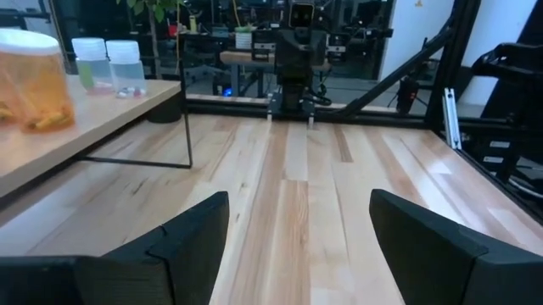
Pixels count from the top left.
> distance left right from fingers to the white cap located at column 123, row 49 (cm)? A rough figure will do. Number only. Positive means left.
+18
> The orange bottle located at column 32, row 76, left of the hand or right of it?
left
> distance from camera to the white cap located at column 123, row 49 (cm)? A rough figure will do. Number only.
31
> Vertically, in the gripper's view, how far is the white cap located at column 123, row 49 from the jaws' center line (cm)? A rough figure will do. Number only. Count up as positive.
+6
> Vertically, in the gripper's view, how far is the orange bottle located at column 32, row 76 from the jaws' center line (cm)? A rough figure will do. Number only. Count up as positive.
+4
